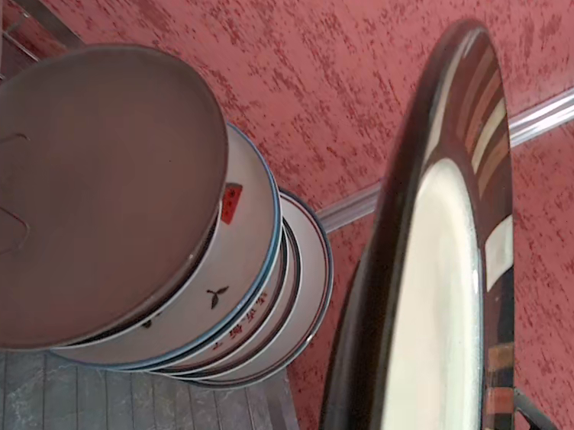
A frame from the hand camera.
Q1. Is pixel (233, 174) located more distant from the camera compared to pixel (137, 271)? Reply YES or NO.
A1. YES

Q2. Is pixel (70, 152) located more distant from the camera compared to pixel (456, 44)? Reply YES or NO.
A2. YES

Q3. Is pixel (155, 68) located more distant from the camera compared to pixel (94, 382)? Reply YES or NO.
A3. NO

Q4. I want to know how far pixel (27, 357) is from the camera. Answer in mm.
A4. ~401 mm

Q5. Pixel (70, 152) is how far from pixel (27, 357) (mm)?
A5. ~152 mm

